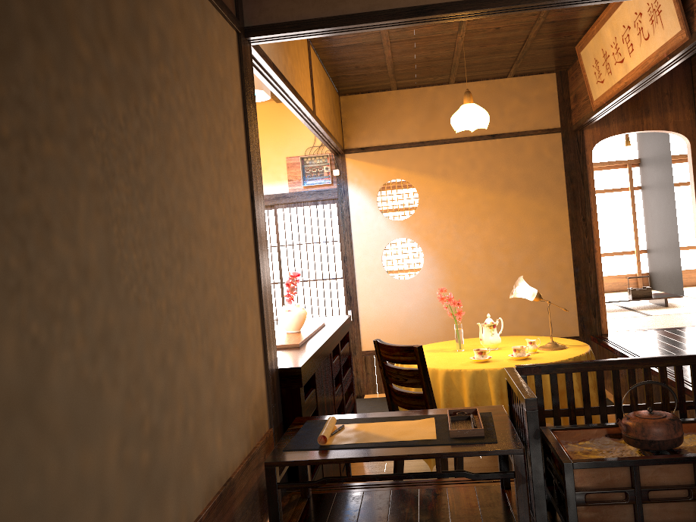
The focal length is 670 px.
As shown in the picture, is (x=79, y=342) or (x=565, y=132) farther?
(x=565, y=132)

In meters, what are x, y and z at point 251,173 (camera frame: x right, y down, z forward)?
(-0.41, -0.37, 2.85)

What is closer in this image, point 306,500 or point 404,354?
point 306,500

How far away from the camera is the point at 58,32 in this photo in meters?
1.37

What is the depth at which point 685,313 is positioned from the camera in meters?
7.56

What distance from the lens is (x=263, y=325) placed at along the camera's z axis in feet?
9.40

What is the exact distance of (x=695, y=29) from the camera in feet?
11.8

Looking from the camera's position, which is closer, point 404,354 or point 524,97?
point 404,354

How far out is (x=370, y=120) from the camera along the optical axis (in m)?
6.75

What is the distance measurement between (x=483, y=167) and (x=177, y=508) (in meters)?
5.40

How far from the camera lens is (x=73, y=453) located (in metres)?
1.31

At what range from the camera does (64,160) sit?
1352 mm

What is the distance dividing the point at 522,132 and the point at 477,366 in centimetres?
323

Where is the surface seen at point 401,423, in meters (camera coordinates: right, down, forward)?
(0.21, 0.64, 2.66)

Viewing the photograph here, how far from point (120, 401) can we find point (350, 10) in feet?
6.60

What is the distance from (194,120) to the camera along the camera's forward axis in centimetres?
219

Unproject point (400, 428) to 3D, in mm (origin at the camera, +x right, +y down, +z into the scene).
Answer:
(202, 640, 2591)

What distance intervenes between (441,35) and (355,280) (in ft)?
8.74

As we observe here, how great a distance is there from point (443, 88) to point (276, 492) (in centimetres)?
515

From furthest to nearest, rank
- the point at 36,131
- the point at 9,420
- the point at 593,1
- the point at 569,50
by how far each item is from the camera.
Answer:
the point at 569,50 > the point at 593,1 > the point at 36,131 > the point at 9,420

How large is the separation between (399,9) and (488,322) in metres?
2.51

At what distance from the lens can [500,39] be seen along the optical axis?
209 inches

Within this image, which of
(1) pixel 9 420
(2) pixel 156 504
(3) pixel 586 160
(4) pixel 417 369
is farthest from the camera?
(3) pixel 586 160
